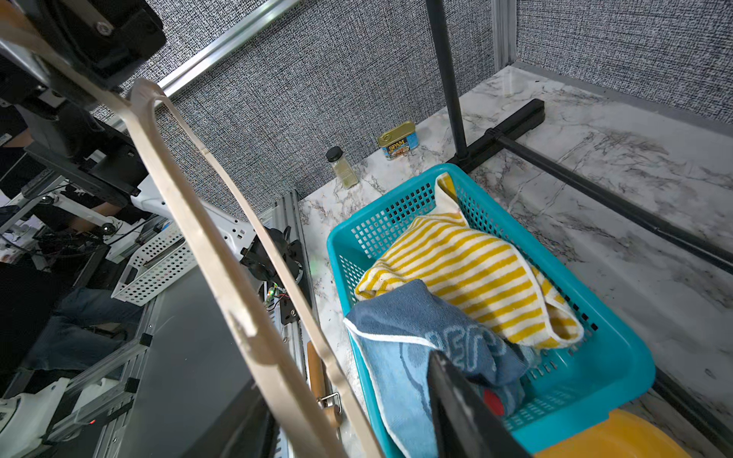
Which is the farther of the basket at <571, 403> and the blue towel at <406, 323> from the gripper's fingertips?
the basket
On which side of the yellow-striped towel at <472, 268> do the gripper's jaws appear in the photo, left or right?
left
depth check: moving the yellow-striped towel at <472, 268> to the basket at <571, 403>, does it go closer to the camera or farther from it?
closer
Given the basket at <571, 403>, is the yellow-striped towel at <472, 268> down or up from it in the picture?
up
